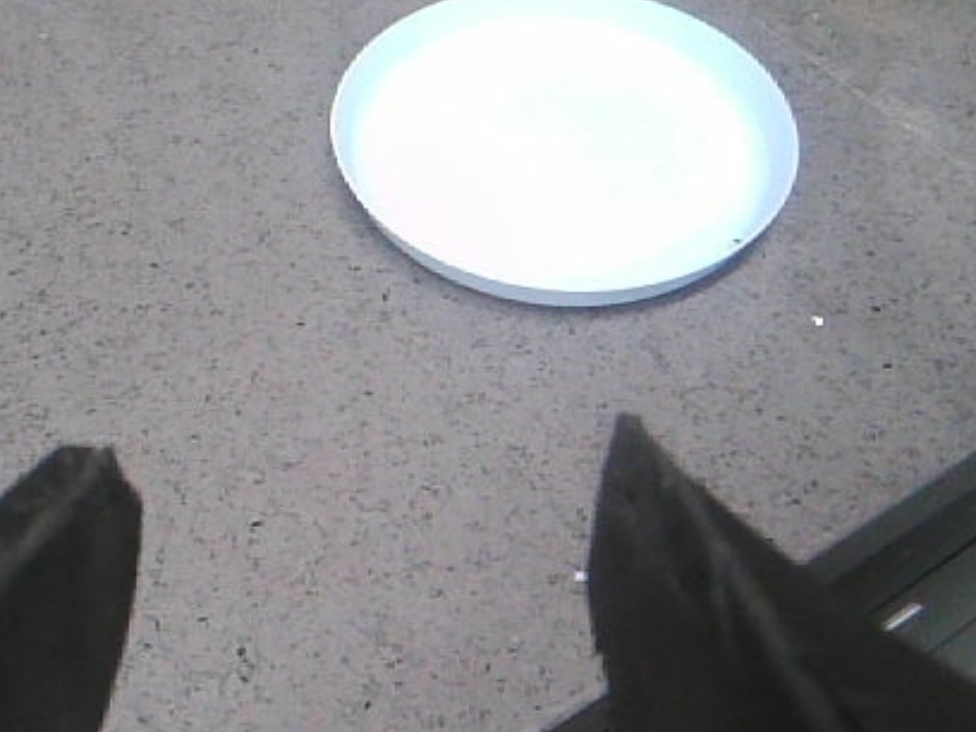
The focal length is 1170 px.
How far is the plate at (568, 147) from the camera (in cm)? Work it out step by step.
True size ≈ 18.0 cm
Edges: (333, 145), (797, 145)
Size in pixels = 797 - 333 = 464 px
Distance = focal length × true size / size in pixels = 1170 × 18.0 / 464 = 45.4 cm
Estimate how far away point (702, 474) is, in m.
0.375
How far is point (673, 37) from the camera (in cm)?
50.9
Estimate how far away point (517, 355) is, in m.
0.409
